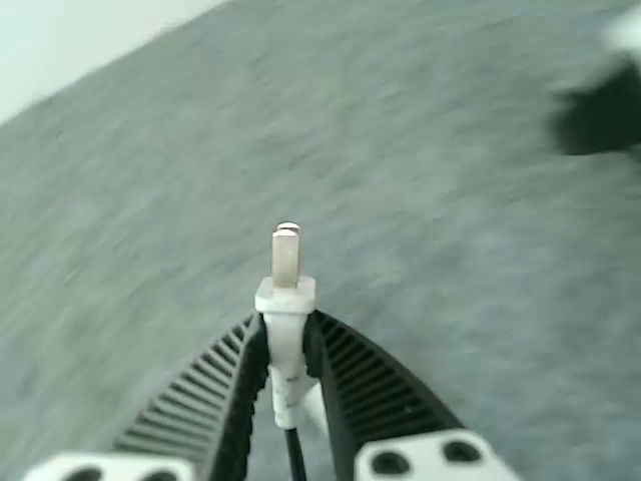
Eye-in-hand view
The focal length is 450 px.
Question: In this image, is the spot at (96,148) over 0.1 meters away from the camera? Return JSON.
Answer: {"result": true}

Question: In this image, is the spot at (49,370) over 0.15 meters away from the camera? Return JSON.
Answer: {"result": true}

Question: In this image, is the spot at (541,185) over 0.47 meters away from the camera? Return JSON.
Answer: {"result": false}

Question: In this image, is the spot at (398,108) over 0.8 meters away from the camera? Return JSON.
Answer: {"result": false}

Question: In this image, is the spot at (52,351) over 0.11 meters away from the camera? Return JSON.
Answer: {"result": true}

Question: In this image, is the spot at (515,400) over 0.13 meters away from the camera? Return JSON.
Answer: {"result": true}

